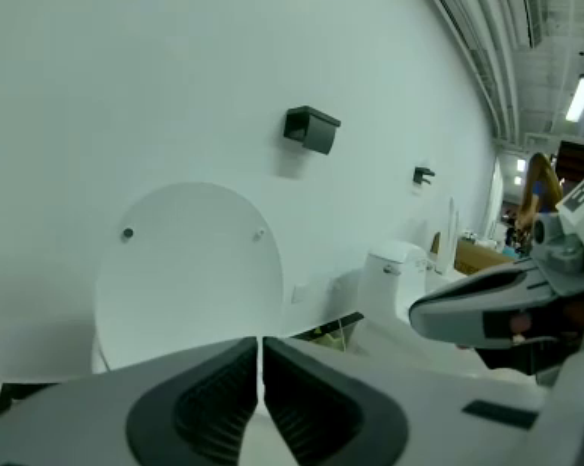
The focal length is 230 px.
1. How much distance separates the camera from the spot at pixel (x=382, y=30)? Tell me briefly.
94.9 cm or so.
2. Give a pixel on the upright lid, and its distance along the optical axis in cm. Not visible? Then just say None.
(x=190, y=281), 38.2 cm
